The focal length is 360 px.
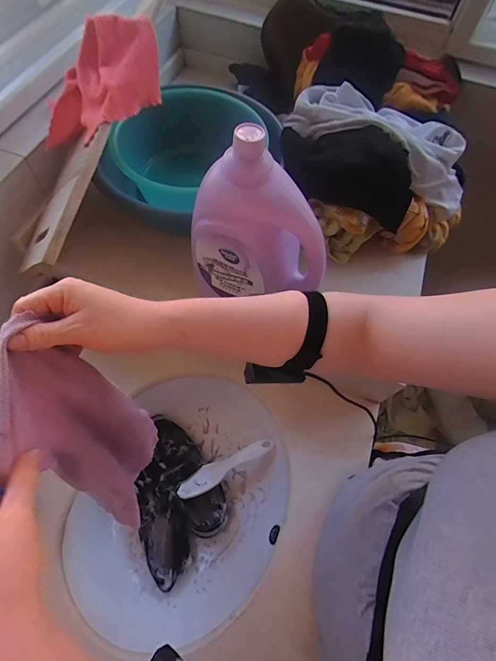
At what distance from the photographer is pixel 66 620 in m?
0.48

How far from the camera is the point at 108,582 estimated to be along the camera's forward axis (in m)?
0.59

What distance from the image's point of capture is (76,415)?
0.36 meters

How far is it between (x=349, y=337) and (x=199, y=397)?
1.564ft

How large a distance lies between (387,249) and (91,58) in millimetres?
588

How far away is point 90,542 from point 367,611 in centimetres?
48.1

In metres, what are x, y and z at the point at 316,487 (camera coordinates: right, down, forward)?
(0.115, 0.265, 0.599)

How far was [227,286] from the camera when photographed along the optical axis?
533 millimetres

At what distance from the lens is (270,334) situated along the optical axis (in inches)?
13.55

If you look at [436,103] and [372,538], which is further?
[436,103]

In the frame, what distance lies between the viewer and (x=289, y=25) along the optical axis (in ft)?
2.38

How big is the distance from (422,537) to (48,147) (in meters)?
0.76

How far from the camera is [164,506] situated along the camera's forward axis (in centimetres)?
69.0

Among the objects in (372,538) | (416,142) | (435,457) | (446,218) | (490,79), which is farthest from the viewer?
(490,79)

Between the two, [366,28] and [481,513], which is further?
[366,28]

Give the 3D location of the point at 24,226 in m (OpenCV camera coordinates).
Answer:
(-0.394, -0.183, 0.626)

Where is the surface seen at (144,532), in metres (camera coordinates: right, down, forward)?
(-0.194, 0.380, 0.669)

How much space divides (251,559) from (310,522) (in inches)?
5.29

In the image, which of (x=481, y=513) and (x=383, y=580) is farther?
(x=383, y=580)

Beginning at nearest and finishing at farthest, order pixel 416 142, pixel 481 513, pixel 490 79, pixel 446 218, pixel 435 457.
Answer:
pixel 481 513
pixel 435 457
pixel 416 142
pixel 446 218
pixel 490 79

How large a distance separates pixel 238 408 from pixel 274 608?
0.33m

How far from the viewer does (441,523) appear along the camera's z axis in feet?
0.91

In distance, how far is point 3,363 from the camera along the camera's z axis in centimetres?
27.8
